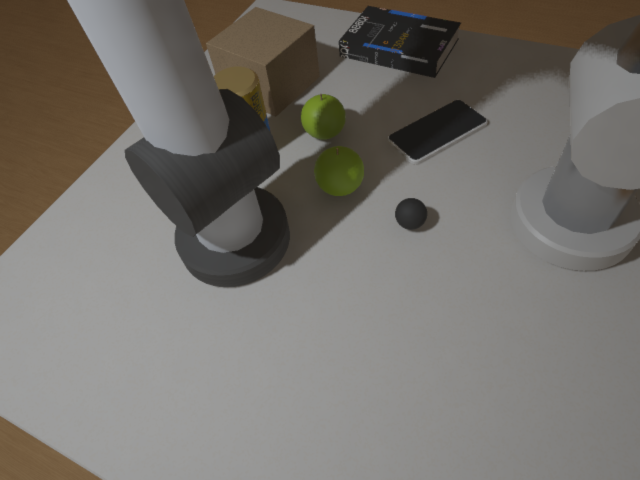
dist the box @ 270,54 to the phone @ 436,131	0.266 m.
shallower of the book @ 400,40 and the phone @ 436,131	The phone.
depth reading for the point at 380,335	0.525 m.
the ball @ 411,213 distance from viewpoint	0.575 m.
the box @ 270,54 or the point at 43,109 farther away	The point at 43,109.
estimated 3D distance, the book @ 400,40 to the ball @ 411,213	0.376 m.
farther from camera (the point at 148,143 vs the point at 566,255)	The point at 566,255.
